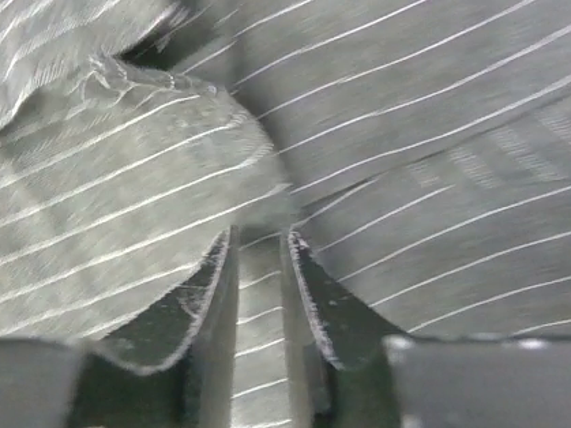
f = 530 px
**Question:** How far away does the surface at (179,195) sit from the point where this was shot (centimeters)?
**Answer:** 16.9 cm.

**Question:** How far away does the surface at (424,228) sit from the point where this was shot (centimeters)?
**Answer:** 16.7 cm.

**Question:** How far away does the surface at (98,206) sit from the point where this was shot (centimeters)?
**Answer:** 17.7 cm.

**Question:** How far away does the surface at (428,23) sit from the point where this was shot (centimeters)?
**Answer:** 15.2 cm.

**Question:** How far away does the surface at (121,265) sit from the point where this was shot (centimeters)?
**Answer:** 17.6 cm.

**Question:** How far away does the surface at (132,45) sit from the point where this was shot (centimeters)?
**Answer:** 16.3 cm.

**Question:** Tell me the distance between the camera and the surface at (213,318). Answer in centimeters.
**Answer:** 8.9 cm.

